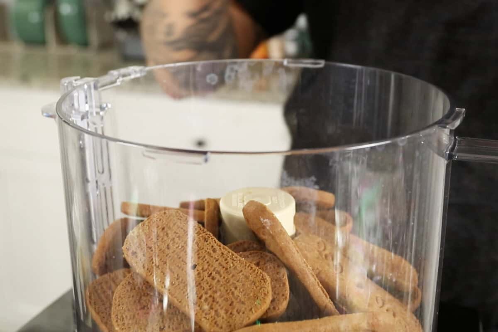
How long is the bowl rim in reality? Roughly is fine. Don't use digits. twenty-one centimetres
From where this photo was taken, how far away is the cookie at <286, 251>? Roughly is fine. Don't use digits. forty-three centimetres
